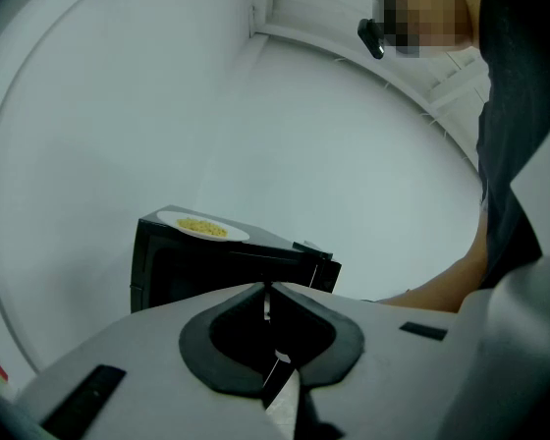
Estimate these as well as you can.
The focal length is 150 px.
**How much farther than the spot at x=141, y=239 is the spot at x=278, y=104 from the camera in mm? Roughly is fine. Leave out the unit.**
783

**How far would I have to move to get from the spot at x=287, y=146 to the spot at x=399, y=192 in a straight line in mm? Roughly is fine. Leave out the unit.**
1075

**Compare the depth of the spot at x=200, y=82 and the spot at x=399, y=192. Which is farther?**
spot at x=399, y=192

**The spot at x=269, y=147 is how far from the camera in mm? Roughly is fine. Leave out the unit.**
962

